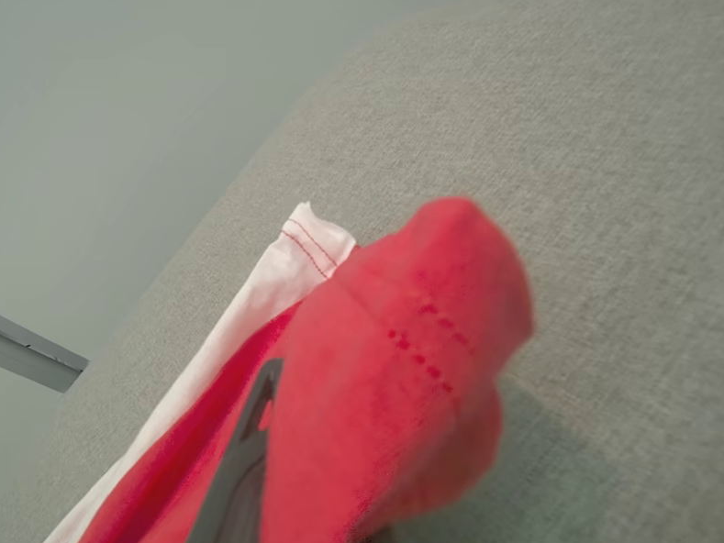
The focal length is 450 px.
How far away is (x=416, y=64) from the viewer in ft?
0.860

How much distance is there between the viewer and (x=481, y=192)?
0.171 meters

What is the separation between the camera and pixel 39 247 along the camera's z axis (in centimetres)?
51.2

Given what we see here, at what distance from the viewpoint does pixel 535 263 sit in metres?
0.141

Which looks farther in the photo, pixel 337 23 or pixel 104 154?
pixel 337 23

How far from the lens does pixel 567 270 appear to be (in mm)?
134

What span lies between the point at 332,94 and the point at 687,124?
210 millimetres

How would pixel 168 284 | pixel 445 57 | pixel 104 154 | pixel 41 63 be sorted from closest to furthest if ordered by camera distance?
pixel 445 57 → pixel 168 284 → pixel 41 63 → pixel 104 154

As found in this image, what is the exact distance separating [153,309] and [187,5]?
0.439 meters

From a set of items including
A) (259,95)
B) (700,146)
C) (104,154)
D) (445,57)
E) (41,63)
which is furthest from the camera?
(259,95)

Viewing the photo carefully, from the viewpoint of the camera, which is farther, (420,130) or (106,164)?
(106,164)

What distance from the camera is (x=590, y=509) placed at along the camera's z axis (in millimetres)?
95

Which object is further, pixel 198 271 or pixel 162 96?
pixel 162 96

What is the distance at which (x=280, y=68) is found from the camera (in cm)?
63.2

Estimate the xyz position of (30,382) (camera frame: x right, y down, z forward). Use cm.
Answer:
(-45.6, 14.9, 54.6)

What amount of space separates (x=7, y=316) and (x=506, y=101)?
607 millimetres

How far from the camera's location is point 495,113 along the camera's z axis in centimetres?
19.5

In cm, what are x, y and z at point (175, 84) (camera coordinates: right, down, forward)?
(-23.0, -23.1, 55.8)

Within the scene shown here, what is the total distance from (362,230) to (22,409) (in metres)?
0.625

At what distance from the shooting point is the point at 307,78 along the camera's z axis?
654 mm

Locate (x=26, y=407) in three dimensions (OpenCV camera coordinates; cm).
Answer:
(-46.9, 18.8, 54.9)

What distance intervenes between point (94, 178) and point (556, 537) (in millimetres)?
596

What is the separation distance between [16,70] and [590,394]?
0.599m
